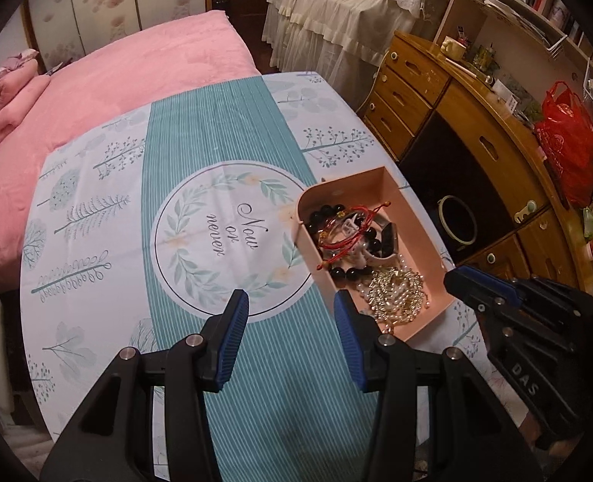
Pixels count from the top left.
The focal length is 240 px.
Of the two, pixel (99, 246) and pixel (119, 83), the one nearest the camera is pixel (99, 246).
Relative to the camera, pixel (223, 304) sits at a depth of 22.2 centimetres.
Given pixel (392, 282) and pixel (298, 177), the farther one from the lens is pixel (298, 177).
